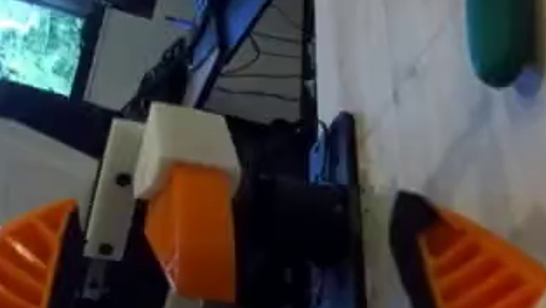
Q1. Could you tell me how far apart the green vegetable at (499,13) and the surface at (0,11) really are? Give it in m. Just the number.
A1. 3.40

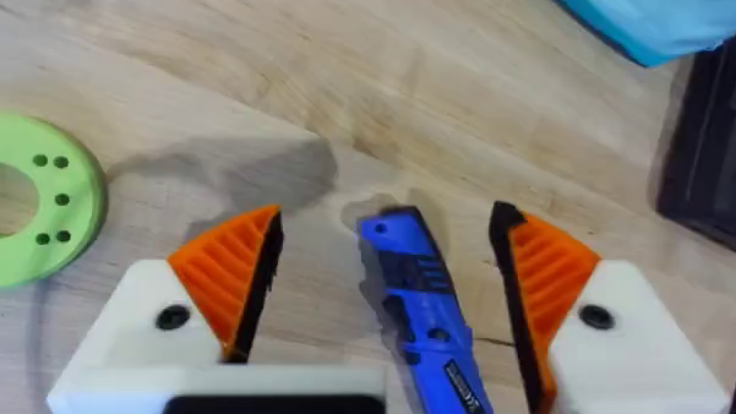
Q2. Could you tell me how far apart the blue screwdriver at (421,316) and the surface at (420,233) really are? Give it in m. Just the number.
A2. 0.05

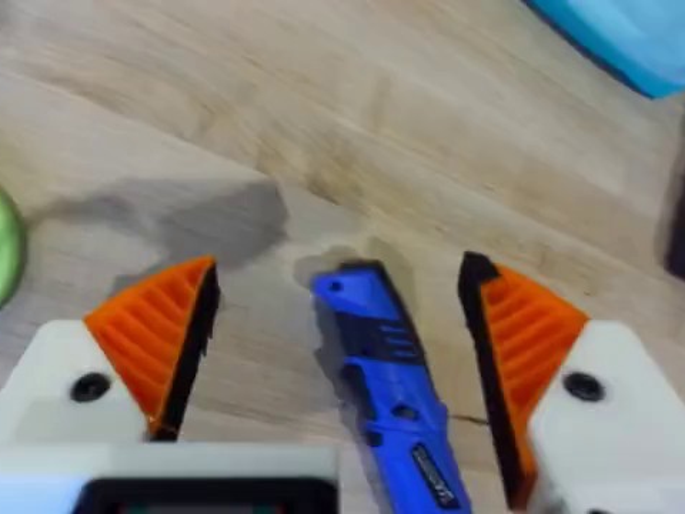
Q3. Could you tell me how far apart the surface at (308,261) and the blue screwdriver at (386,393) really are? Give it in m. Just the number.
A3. 0.09

